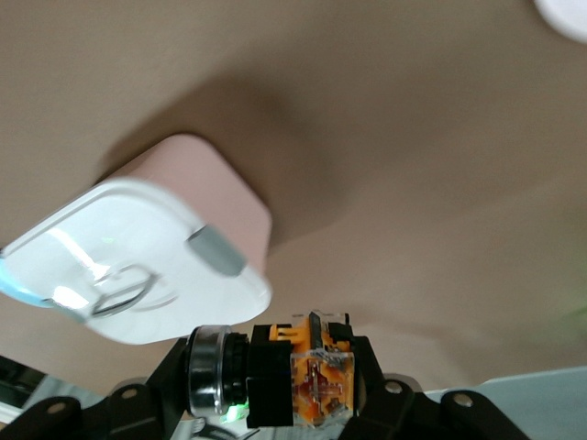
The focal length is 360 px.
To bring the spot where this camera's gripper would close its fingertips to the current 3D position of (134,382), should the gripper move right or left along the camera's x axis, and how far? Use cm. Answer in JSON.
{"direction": "left", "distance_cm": 4.2}

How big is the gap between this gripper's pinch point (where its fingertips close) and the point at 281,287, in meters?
0.49

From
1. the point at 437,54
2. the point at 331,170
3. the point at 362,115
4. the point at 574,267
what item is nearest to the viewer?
the point at 437,54

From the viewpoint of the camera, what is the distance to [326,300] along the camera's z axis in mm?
657

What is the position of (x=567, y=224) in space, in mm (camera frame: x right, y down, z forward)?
(349, 3, 451)

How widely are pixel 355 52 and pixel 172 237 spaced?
0.26 m

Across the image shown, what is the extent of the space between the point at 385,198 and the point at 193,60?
0.29 metres

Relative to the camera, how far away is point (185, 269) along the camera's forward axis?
390 mm

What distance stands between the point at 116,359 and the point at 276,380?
112.7 centimetres

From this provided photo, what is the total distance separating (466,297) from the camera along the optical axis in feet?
1.92

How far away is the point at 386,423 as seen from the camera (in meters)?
0.09

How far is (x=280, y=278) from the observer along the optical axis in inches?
25.02

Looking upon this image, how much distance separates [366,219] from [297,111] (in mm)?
185

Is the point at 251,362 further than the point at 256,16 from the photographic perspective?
No

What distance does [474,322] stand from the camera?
2.066 ft

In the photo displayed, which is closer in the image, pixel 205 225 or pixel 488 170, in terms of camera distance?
pixel 205 225

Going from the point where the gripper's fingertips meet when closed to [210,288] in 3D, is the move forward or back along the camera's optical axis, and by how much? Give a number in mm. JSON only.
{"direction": "forward", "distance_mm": 243}

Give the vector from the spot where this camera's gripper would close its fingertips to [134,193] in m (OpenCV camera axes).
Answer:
(-0.136, -0.085, 0.159)

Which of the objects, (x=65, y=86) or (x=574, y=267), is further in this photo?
(x=574, y=267)

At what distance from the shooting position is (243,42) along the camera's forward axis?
1.189 ft

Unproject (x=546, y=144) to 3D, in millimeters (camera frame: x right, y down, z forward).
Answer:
(273, -84, 383)

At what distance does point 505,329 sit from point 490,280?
14.8cm

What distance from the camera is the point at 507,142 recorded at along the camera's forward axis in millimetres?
389

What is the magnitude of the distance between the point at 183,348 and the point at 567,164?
44.7 cm

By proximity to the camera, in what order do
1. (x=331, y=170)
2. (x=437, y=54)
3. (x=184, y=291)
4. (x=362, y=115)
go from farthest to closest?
(x=331, y=170) → (x=184, y=291) → (x=362, y=115) → (x=437, y=54)

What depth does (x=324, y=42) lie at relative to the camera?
35.0 centimetres

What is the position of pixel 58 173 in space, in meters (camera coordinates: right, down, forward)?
(-0.365, -0.073, 0.541)
